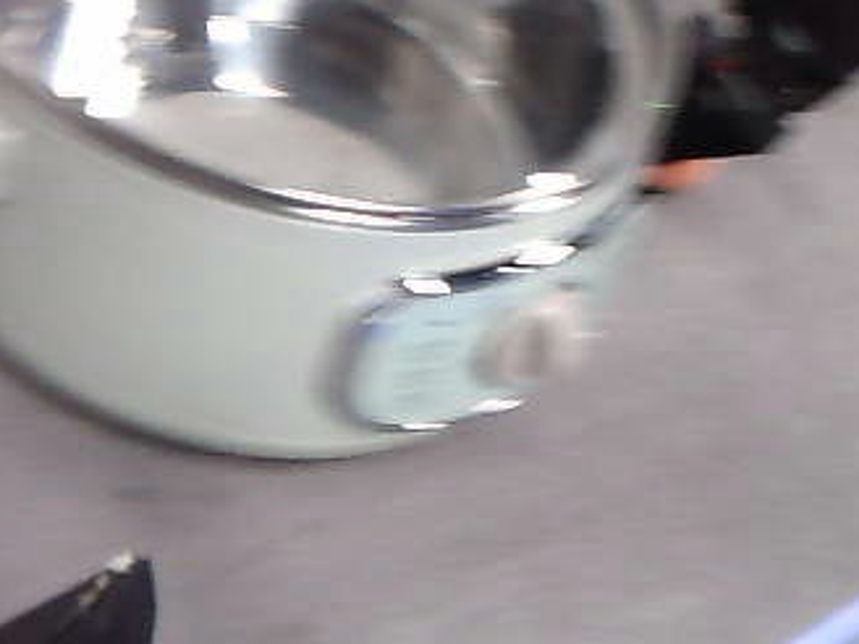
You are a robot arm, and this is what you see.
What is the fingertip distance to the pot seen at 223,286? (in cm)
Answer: My estimate: 20.8 centimetres.
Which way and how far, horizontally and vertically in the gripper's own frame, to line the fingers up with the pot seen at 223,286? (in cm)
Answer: Move 8.9 centimetres left and 2.2 centimetres down.
